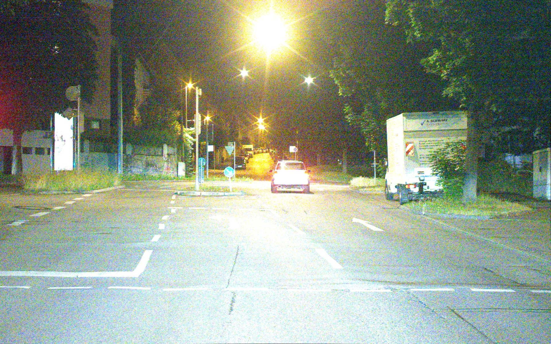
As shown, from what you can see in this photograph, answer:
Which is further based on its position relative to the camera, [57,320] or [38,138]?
[38,138]

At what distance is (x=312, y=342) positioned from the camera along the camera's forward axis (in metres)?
8.26

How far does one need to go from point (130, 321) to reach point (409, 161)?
2391cm

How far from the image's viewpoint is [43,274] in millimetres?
12749

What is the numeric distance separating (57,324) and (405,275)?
5726 millimetres

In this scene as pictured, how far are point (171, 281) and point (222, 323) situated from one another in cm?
326

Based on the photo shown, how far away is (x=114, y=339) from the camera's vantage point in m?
8.31

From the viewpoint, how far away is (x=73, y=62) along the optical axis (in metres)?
49.2

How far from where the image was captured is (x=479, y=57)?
26251mm

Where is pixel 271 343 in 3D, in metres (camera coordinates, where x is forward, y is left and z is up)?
(8.22, 0.01, -1.45)

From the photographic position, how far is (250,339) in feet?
27.3

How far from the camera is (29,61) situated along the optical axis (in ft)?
158

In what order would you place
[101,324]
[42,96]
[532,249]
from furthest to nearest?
1. [42,96]
2. [532,249]
3. [101,324]

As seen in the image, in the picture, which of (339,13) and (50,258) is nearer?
(50,258)

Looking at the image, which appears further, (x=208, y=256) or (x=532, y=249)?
(x=532, y=249)

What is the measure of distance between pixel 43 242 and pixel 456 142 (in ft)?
57.2

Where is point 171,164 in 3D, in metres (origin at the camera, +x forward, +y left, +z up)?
(72.79, 7.57, 0.27)

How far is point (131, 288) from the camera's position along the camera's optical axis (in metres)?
11.5

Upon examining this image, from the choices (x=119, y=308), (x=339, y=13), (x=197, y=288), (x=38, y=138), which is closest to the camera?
(x=119, y=308)

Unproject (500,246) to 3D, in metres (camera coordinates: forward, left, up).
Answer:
(18.09, -4.17, -1.42)

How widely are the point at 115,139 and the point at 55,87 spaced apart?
20.8 m

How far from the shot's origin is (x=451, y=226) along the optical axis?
23241 millimetres

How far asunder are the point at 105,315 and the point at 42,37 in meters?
45.0
